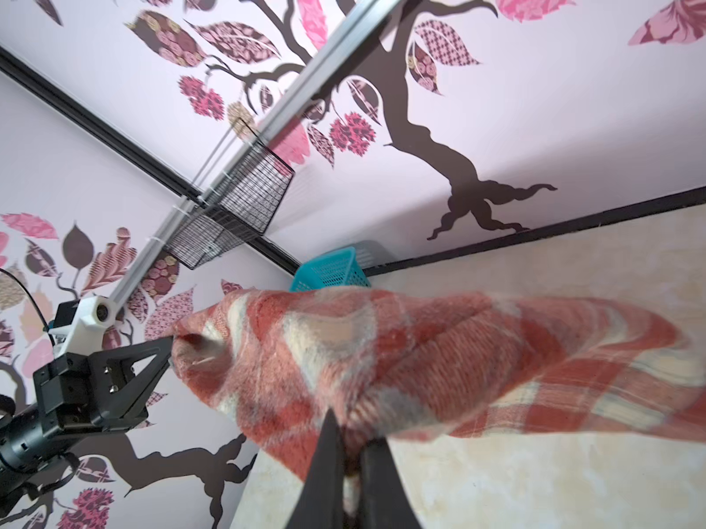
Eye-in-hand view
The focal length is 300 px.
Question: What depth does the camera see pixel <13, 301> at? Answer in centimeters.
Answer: 55.5cm

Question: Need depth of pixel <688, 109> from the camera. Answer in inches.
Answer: 13.4in

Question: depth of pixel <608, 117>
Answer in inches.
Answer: 14.6in

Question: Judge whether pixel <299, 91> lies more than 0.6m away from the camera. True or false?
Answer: false

